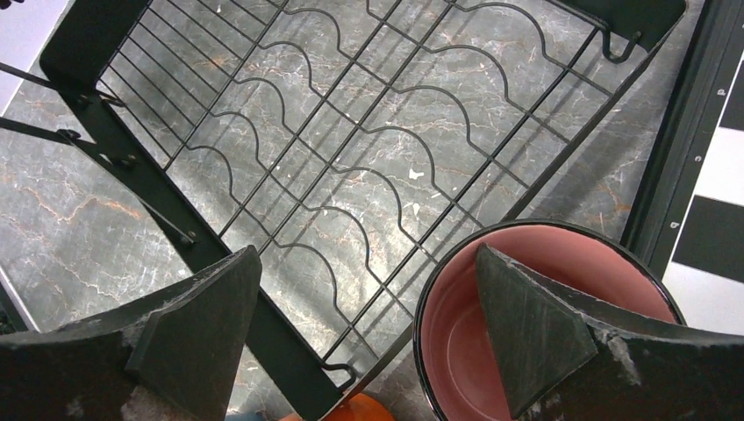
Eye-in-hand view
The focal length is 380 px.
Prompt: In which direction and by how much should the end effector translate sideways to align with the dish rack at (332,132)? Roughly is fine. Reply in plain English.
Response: 3 cm to the left or so.

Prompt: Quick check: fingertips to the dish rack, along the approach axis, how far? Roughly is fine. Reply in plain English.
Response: It's 16 cm.

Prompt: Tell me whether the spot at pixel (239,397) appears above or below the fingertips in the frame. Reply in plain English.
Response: In the frame, the spot at pixel (239,397) is below the fingertips.

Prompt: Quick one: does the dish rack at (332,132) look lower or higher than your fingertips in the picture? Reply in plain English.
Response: In the picture, the dish rack at (332,132) appears higher than the fingertips.

